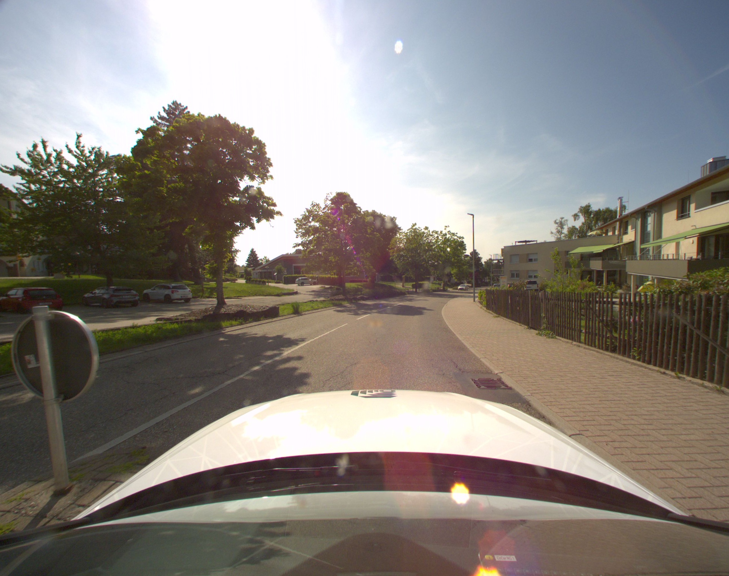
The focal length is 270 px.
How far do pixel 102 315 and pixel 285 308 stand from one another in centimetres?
1042

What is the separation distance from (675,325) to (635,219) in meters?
38.1

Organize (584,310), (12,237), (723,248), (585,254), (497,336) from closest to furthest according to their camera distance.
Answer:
(584,310) < (497,336) < (723,248) < (12,237) < (585,254)

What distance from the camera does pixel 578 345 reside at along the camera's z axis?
250 inches

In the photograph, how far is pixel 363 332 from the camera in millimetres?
9169

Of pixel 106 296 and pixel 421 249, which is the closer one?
pixel 106 296

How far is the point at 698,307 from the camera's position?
152 inches

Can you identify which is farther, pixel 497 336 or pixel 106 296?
pixel 106 296

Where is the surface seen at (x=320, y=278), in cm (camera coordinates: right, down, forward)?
(-1031, -162, 5755)

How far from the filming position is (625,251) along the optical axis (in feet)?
112

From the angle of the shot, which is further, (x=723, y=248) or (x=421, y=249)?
(x=421, y=249)

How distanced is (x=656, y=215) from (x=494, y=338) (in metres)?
28.9

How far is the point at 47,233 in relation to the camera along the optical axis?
19203 mm

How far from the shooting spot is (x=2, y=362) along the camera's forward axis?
4.95 meters

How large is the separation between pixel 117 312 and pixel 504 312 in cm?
2237

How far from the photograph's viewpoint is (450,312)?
52.0 feet

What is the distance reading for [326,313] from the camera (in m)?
16.2

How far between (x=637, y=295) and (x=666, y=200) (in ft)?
94.5

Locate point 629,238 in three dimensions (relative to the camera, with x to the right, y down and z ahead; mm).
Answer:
(30917, -5629, 32511)

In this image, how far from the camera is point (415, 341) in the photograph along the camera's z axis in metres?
7.63

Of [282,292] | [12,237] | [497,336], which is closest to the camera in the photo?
[497,336]

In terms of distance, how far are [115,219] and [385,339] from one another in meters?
25.1

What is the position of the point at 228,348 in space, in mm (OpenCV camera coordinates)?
(-3678, 1584, 7119)
